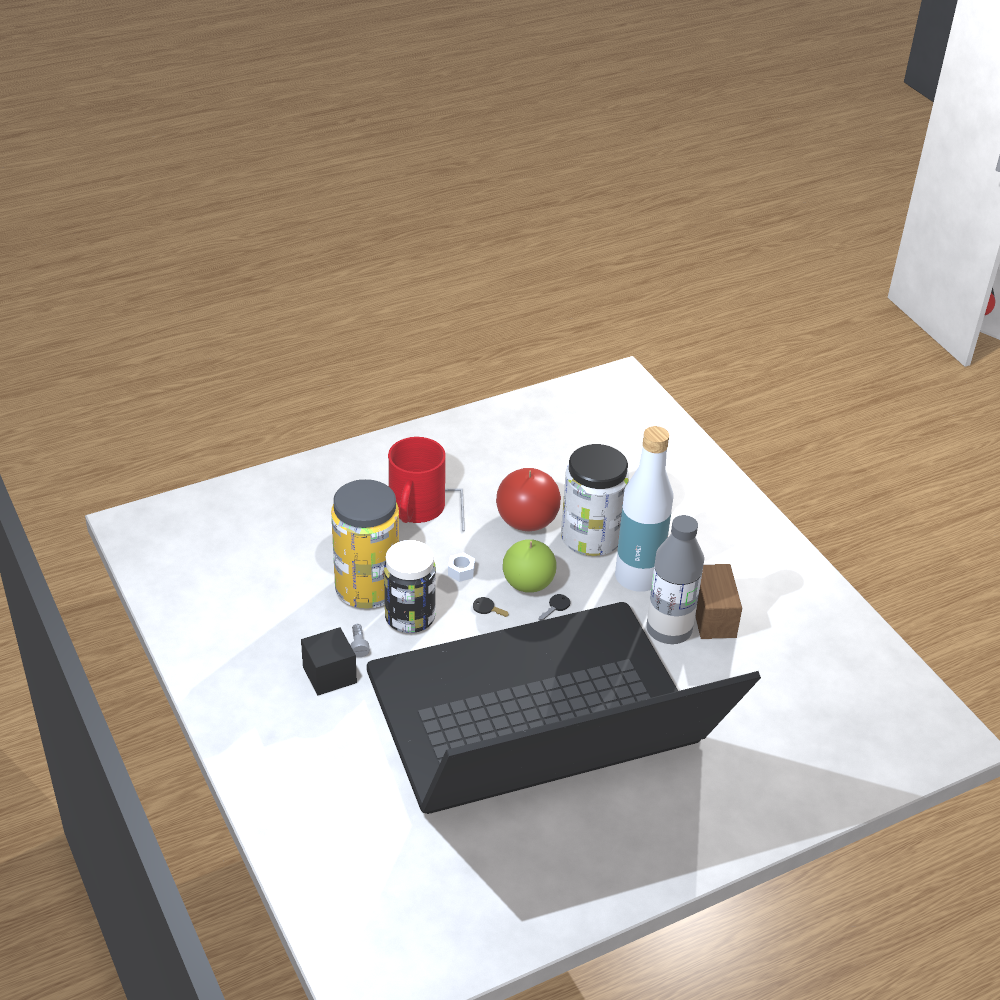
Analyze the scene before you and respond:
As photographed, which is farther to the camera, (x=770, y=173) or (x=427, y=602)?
(x=770, y=173)

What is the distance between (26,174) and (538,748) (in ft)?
9.205

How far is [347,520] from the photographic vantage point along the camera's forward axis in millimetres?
1847

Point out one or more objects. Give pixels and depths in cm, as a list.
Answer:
- jar (410, 586): 185.1 cm
- laptop (535, 693): 183.0 cm

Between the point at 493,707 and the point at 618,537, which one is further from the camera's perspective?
the point at 618,537

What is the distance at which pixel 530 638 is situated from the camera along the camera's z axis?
6.219ft

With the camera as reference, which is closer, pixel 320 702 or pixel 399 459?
pixel 320 702

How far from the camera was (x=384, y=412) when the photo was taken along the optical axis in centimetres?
323.5

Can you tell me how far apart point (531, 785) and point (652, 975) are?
26.81 inches

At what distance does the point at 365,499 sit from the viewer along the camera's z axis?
73.45 inches

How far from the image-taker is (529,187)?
12.890ft

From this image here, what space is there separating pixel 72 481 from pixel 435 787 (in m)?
1.652

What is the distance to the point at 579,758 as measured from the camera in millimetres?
1692

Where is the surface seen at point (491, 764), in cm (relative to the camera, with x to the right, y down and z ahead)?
(-0.9, 26.9, 159.7)

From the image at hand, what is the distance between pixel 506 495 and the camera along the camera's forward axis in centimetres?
201.4

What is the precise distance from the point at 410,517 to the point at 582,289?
1671mm

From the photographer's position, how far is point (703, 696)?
1608 mm

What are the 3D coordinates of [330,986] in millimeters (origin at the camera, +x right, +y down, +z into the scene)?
(-167, 480, 1550)
